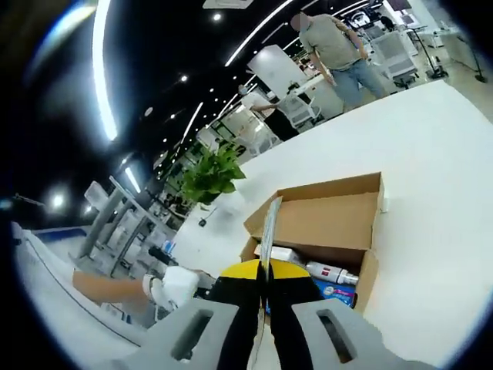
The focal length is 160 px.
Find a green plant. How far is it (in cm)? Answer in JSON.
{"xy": [208, 179], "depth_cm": 71.7}
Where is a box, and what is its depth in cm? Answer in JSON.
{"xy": [326, 221], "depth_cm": 29.1}
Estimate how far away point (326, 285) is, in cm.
21.0
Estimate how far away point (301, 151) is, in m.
0.776
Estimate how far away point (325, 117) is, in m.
2.548
